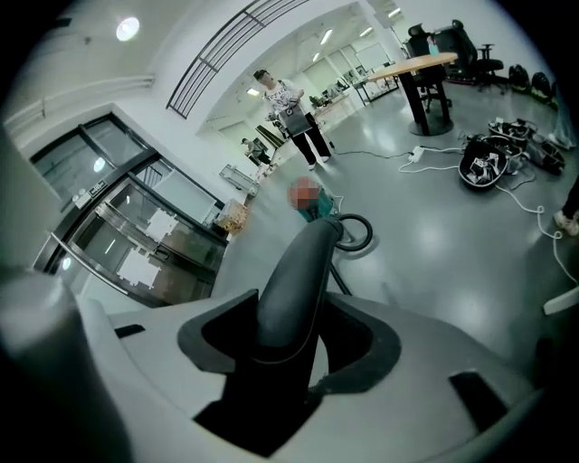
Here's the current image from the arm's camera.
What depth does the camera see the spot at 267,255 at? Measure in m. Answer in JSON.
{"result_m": 1.708}

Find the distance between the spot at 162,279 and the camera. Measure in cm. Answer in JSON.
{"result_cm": 165.3}

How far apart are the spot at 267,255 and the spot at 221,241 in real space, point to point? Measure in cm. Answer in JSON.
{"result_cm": 166.1}

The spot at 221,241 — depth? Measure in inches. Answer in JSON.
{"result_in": 112.6}

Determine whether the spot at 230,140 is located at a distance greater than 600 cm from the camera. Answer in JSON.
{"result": false}

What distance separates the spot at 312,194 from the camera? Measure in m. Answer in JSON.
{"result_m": 1.084}

